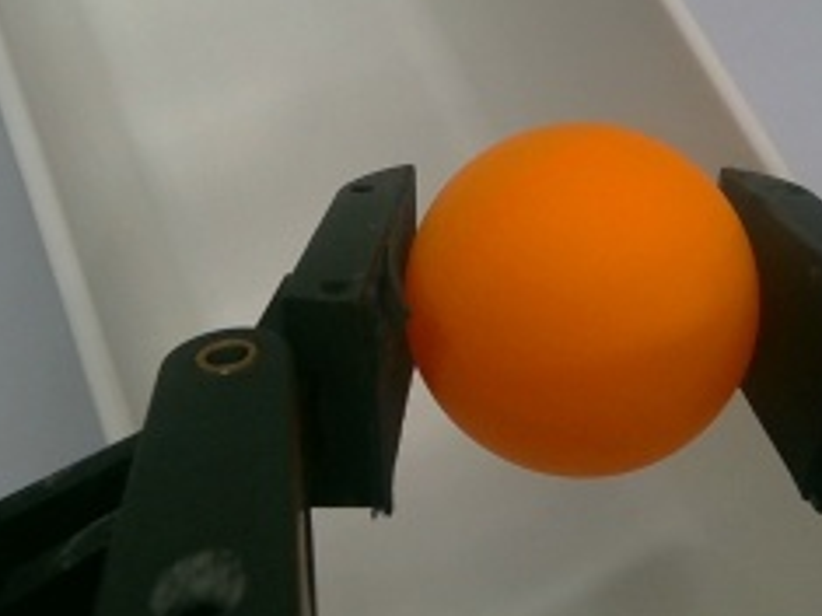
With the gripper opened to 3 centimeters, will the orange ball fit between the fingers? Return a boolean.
false
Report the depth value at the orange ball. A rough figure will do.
8 centimeters
